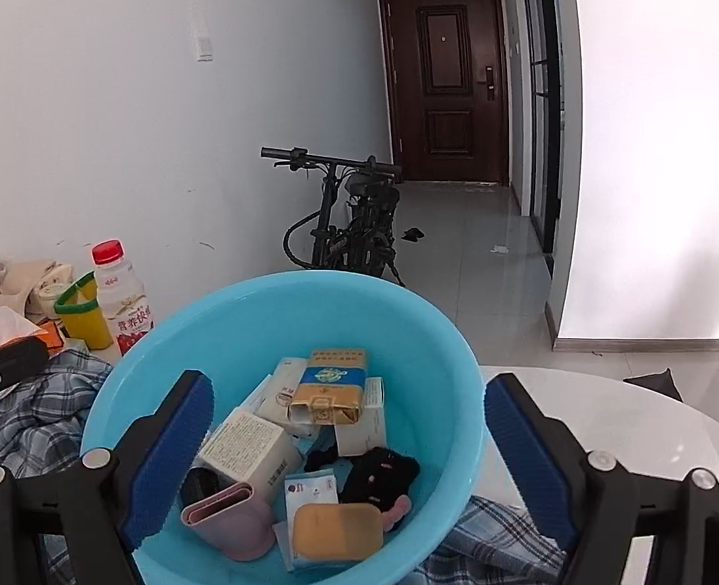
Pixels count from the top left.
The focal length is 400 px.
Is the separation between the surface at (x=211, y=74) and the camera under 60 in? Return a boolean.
true
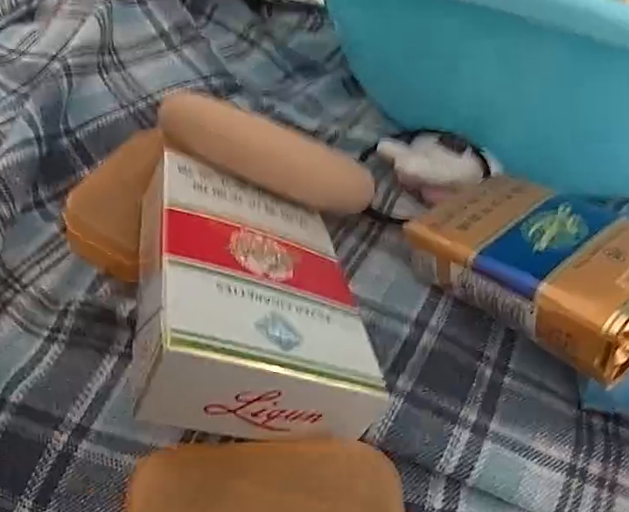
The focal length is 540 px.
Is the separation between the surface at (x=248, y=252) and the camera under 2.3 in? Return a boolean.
false
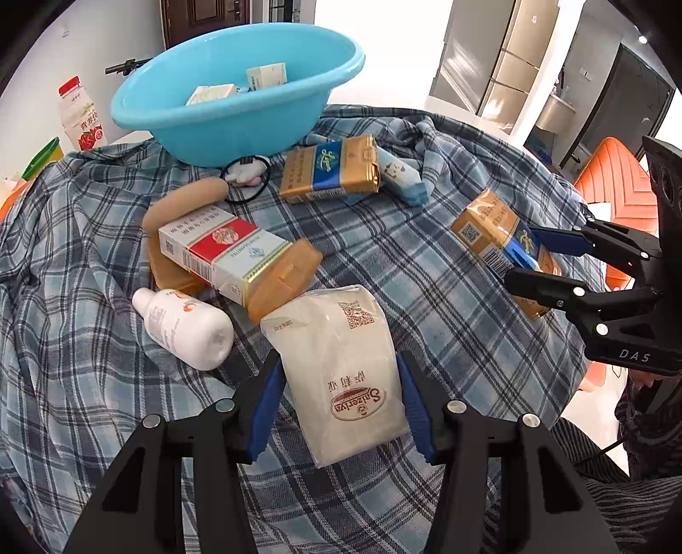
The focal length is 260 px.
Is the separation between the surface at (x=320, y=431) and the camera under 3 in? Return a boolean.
false
